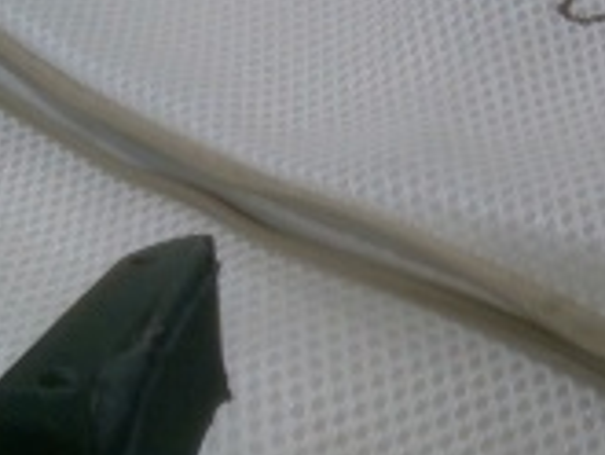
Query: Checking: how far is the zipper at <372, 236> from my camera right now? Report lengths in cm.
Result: 17.2 centimetres or so.
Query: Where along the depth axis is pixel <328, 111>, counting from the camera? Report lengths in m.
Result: The camera is 0.198 metres from pixel <328, 111>.
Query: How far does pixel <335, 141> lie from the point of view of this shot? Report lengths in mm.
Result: 191 millimetres or so.
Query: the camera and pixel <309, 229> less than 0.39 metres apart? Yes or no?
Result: yes
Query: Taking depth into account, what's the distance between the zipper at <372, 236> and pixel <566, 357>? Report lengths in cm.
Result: Best guess: 4.8 centimetres.
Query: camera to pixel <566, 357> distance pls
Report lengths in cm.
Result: Roughly 15.0 centimetres.
